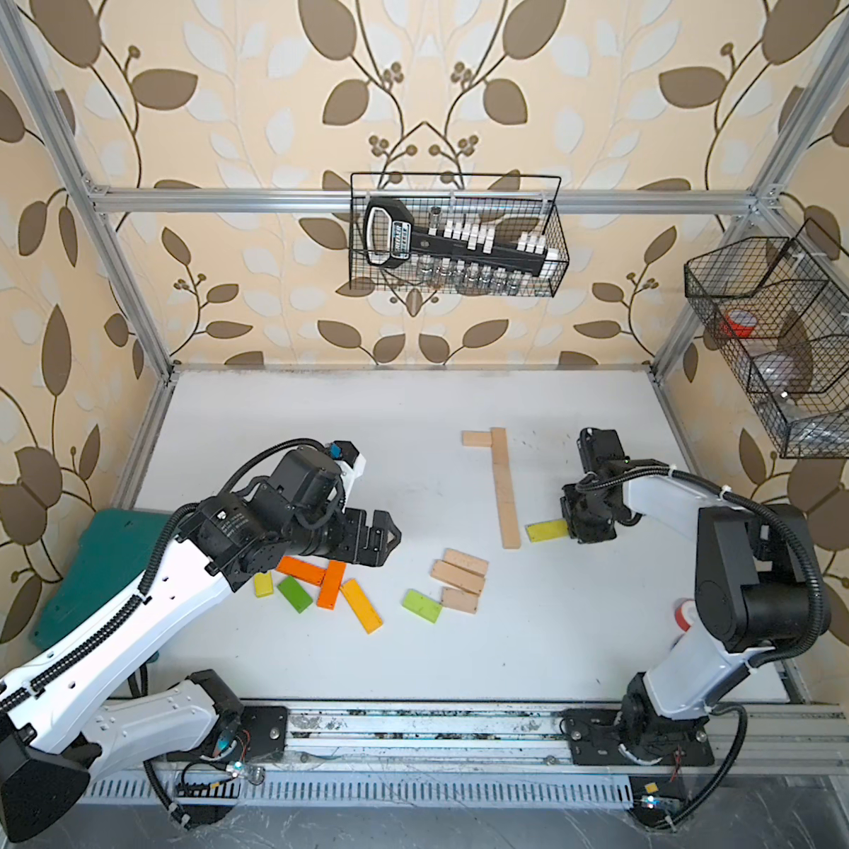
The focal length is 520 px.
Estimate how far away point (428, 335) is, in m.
1.194
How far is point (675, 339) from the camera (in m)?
1.175
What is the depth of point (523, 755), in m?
0.741
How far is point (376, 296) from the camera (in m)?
1.110
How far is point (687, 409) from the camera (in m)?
1.206
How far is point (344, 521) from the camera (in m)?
0.632
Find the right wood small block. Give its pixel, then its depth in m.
(471, 439), 1.092 m
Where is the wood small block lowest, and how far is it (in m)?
(453, 598), 0.878 m
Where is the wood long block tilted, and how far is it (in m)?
(500, 458), 1.063 m
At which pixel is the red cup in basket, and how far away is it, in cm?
(741, 322), 81.9 cm
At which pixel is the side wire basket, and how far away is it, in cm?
(835, 368), 74.2 cm
